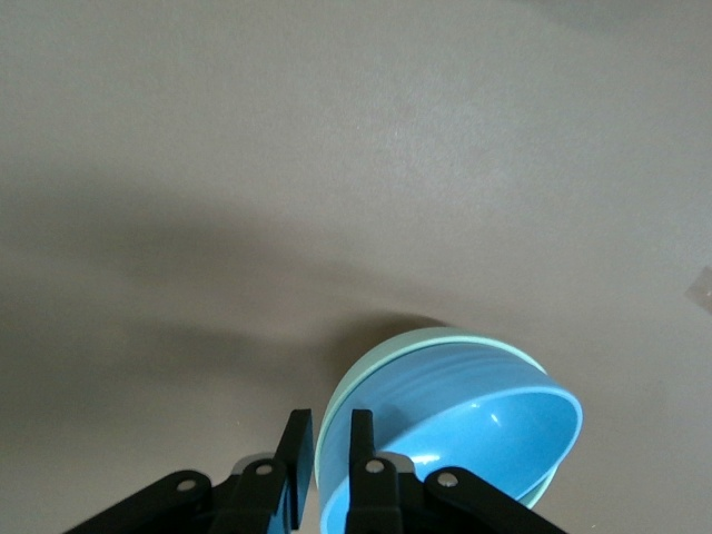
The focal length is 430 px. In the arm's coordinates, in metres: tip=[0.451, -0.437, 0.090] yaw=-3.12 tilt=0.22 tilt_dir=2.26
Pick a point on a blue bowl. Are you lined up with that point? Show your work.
Blue bowl: at (456, 397)
Going straight down, the gripper lands at: (320, 337)
Offset right in the picture ≈ 0.051 m
Offset up in the picture ≈ 0.007 m, ignoring height (the point only appears below the landing spot because of the viewpoint)
Picture right, in the arm's axes = (cos(yaw), sin(yaw)) = (cos(-3.12), sin(-3.12)) = (-1.000, -0.022)
Picture up, in the arm's axes = (-sin(yaw), cos(yaw)) = (0.022, -1.000)
Move = offset right × picture right + offset up × picture up = 0.051 × (-1.000, -0.022) + 0.007 × (0.022, -1.000) = (-0.051, -0.008) m
New position = tip + move = (0.451, -0.437) + (-0.051, -0.008) = (0.400, -0.445) m
Length of the move = √((-0.051)² + (-0.008)²) = 0.052 m
Lined up (within 0.02 m)? 0.052 ≥ 0.02, so no
